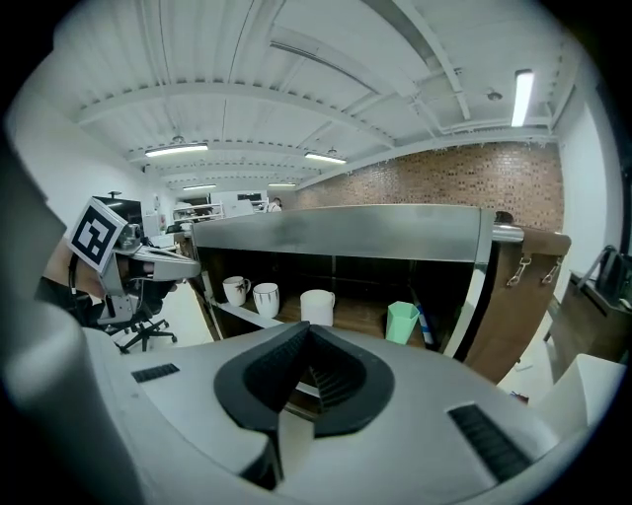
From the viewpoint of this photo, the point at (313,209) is 0.23m away.
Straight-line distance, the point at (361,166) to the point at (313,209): 4.18m.
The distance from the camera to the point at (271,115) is 1.92m.
